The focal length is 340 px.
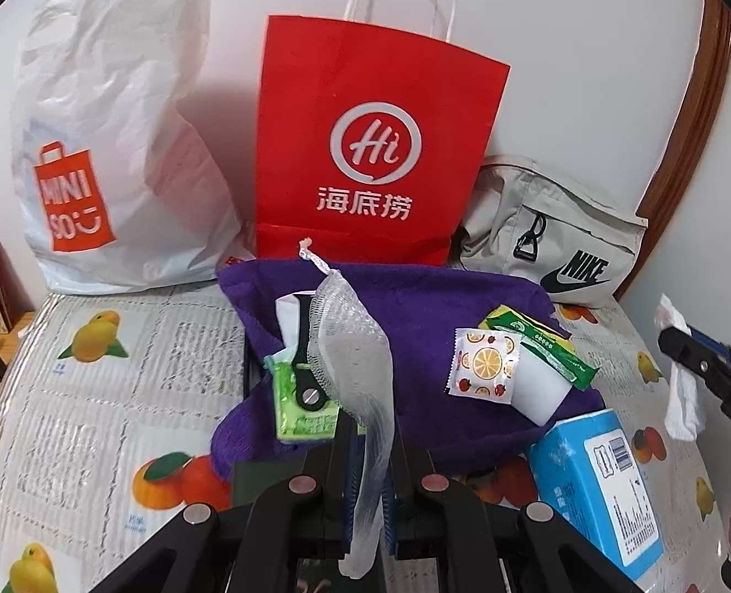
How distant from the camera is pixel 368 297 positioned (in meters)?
0.36

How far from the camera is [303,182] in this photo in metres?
0.32

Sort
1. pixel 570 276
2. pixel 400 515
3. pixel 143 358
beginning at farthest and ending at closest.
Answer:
pixel 570 276, pixel 143 358, pixel 400 515

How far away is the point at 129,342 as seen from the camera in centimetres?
26.1

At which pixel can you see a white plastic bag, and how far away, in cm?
[112,131], 17.6 cm

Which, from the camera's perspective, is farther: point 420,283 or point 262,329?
point 420,283

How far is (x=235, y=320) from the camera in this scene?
1.016 ft

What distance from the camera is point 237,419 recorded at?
19.8cm

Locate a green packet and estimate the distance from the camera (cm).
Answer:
[305, 418], 21.0 cm

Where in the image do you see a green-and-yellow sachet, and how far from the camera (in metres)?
(542, 352), 0.283 metres

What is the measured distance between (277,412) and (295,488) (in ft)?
0.50

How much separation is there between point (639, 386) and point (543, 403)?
265 mm

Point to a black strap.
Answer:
(303, 371)

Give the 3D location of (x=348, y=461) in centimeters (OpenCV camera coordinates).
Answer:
(-0.4, 4.3, 8.0)

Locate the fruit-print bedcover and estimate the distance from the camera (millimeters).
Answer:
(95, 390), 216 millimeters

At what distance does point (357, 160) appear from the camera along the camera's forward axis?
31.0cm

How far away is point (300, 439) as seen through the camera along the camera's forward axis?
0.21m

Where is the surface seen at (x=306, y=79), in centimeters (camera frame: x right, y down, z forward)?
(-5.1, -19.4, 25.2)

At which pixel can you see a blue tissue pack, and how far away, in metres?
[602, 489], 0.178 metres

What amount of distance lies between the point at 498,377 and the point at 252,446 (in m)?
0.21

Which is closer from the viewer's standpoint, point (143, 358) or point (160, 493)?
point (160, 493)

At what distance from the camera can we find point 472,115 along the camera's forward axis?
0.29m

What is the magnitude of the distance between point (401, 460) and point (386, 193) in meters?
0.29
